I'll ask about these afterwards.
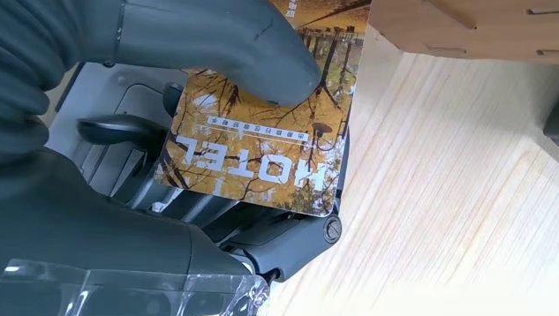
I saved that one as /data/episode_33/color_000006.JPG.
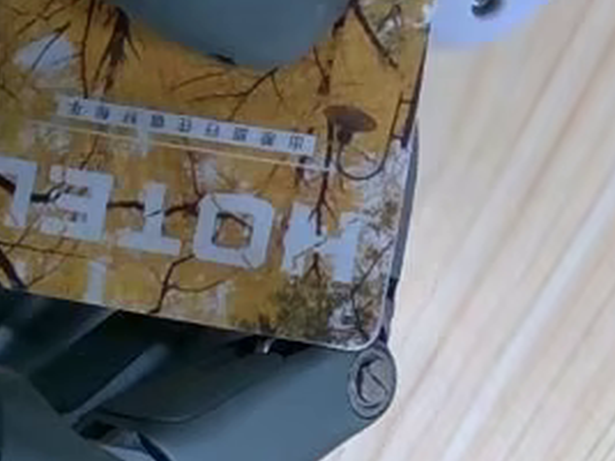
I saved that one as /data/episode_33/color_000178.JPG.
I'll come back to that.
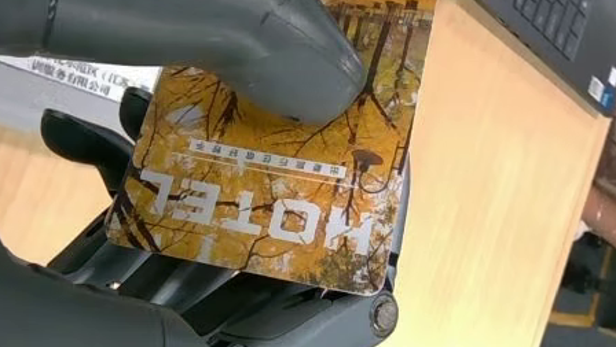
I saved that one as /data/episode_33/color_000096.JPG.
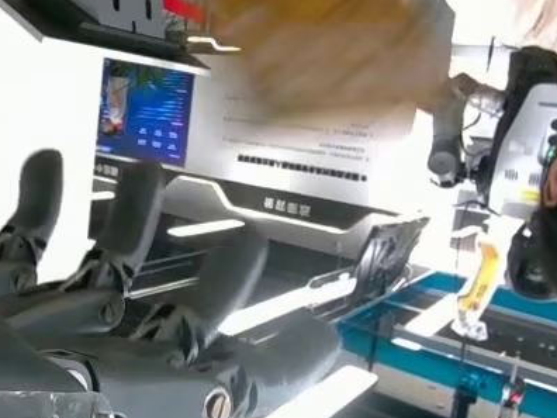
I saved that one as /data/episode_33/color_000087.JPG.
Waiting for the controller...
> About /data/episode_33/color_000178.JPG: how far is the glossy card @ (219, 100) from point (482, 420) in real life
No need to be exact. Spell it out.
Twelve centimetres
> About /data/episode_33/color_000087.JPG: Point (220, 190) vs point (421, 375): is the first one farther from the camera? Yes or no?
Yes
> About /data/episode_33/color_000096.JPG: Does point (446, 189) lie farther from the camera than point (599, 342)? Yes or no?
No
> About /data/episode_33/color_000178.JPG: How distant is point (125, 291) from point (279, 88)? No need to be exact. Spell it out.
Three centimetres
